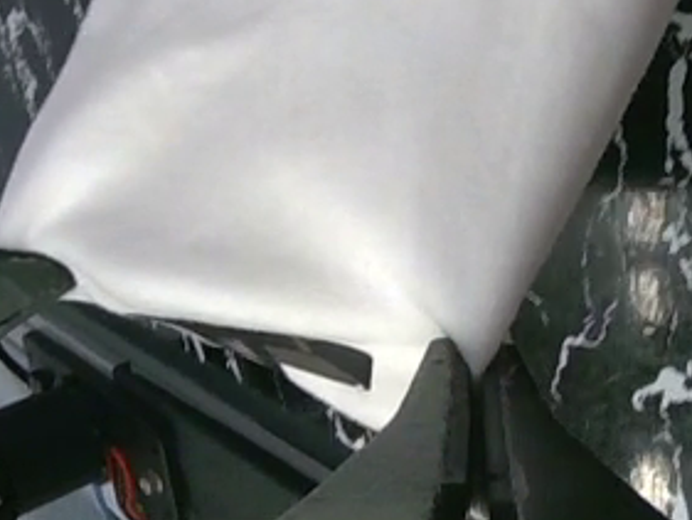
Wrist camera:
[INFO] point column 688, row 356 to point column 663, row 333 dist (m): 0.008
[INFO] point column 84, row 393 range from camera (m): 0.602
[INFO] nearer item, point column 434, row 494 vs point column 45, row 163: point column 434, row 494
[INFO] range to point column 663, row 333 (m): 0.235
